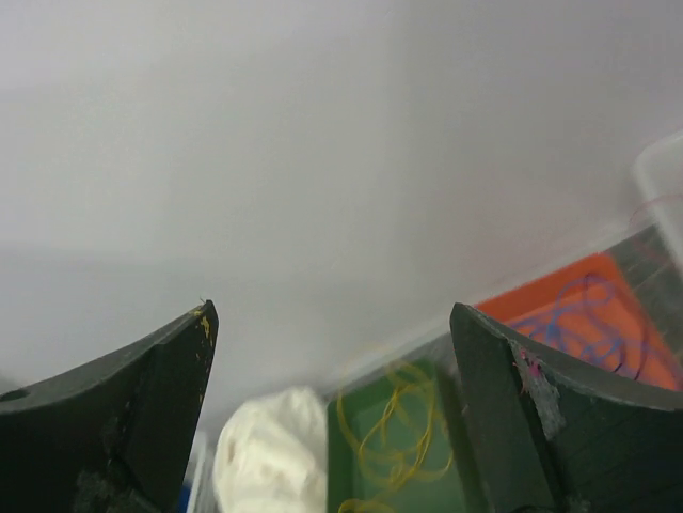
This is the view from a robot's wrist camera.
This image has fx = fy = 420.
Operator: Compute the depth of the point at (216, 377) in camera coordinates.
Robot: 72.4cm
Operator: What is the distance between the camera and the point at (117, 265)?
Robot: 55.8cm
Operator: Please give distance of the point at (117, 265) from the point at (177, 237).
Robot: 10.2cm
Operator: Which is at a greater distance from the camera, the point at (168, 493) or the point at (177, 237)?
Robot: The point at (177, 237)
